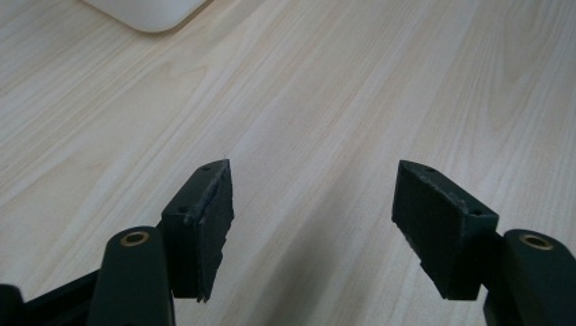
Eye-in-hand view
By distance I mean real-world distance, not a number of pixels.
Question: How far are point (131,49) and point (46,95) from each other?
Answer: 5.5 cm

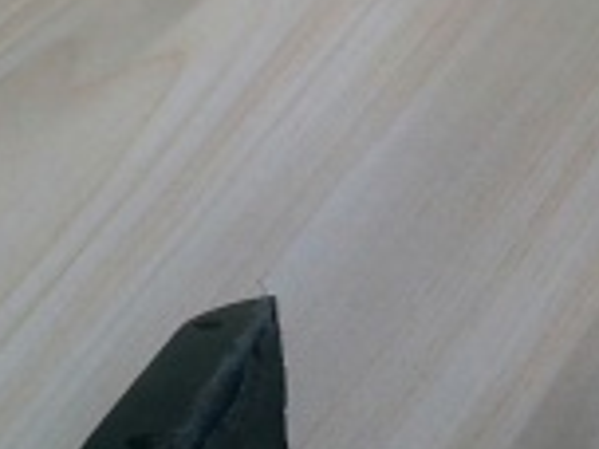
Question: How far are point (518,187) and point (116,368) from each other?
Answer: 8.4 cm

